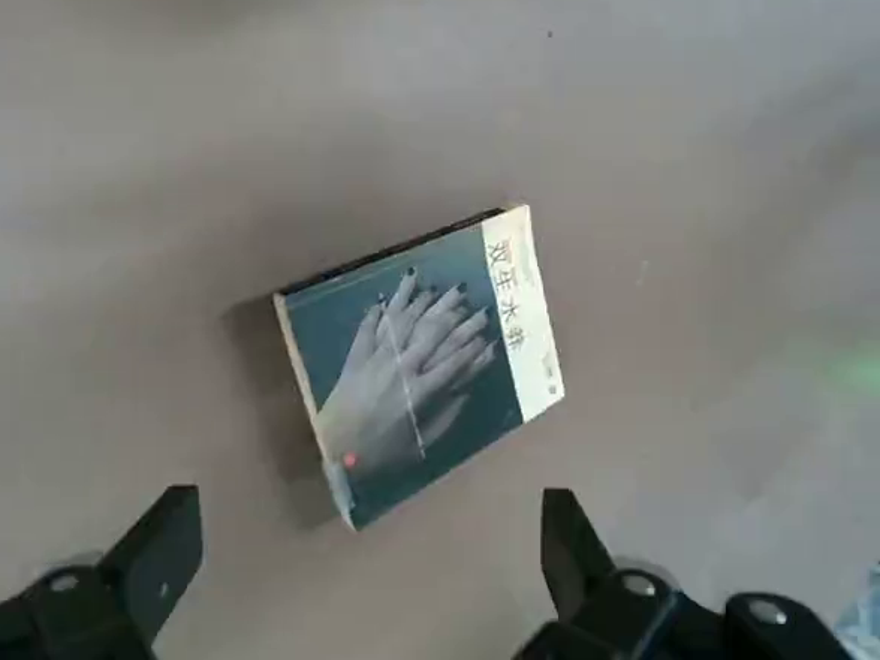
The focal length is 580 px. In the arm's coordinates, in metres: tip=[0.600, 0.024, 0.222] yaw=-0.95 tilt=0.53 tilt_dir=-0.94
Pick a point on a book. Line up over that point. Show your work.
Book: pixel (418, 362)
Where the gripper would land: (211, 354)
Gap right in the image ~ 0.132 m
Gap up in the image ~ -0.015 m
Image right, in the arm's axes = (cos(yaw), sin(yaw)) = (cos(-0.95), sin(-0.95)) = (0.582, -0.813)
Image up, in the arm's axes = (-sin(yaw), cos(yaw)) = (0.813, 0.582)
Move = gap right * image right + gap up * image up = 0.132 * (0.582, -0.813) + (-0.015) * (0.813, 0.582) = (0.065, -0.116) m
Target = tip + move = (0.600, 0.024) + (0.065, -0.116) = (0.665, -0.092) m
Distance to move = sqrt(0.065**2 + (-0.116)**2) = 0.133 m
Lined up before the move (within 0.02 m)? 0.133 >= 0.02, so no
